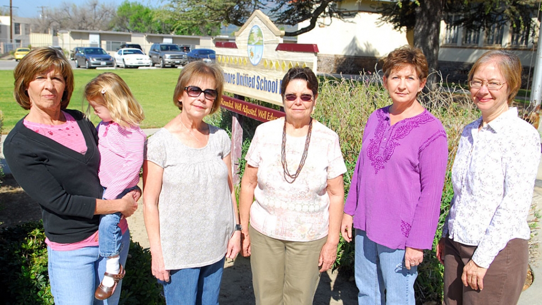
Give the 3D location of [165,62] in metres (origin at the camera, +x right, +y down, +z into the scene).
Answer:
(-7.99, -6.82, 32.56)

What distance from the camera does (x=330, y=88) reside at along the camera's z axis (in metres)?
6.66

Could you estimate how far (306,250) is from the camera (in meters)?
2.50

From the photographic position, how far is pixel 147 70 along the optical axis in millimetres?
28391

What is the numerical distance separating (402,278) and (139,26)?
8036cm

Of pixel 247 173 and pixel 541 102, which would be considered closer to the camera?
pixel 247 173

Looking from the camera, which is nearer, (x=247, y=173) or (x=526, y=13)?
(x=247, y=173)

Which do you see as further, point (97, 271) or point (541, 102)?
point (541, 102)

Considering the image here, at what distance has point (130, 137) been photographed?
7.45 feet

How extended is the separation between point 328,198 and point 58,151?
1.47 m

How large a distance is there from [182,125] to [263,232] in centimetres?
78

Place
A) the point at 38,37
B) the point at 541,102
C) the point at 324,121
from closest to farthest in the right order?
1. the point at 324,121
2. the point at 541,102
3. the point at 38,37

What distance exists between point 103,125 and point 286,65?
1.96 metres

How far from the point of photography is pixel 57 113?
7.30ft

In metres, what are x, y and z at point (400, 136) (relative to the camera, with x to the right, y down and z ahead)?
(0.74, -0.09, 2.43)

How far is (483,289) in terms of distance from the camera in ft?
7.28

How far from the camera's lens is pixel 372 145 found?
101 inches

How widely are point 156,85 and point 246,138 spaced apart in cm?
1442

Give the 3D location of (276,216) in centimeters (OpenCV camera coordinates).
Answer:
(3, 37, 246)

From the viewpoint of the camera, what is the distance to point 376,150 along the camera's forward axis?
2.53 metres

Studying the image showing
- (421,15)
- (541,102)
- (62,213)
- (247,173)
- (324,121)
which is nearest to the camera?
(62,213)

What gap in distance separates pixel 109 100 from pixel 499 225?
210 centimetres

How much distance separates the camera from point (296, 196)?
2424mm
